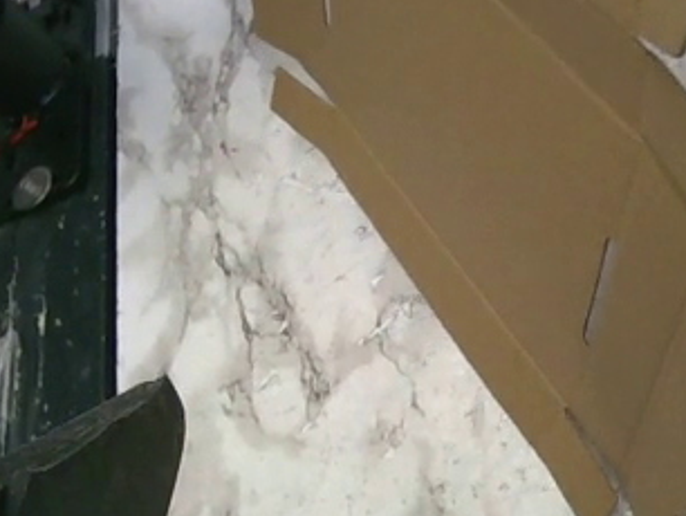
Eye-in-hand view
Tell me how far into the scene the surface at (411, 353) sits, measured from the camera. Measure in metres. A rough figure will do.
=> 0.38 m
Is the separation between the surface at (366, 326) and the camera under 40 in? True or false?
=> true
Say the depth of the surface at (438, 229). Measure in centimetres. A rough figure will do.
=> 37 cm
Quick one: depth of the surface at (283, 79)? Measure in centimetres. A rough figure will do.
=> 49 cm
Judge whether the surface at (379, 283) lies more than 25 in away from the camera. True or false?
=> false
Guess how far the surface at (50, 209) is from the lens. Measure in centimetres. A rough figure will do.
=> 56 cm
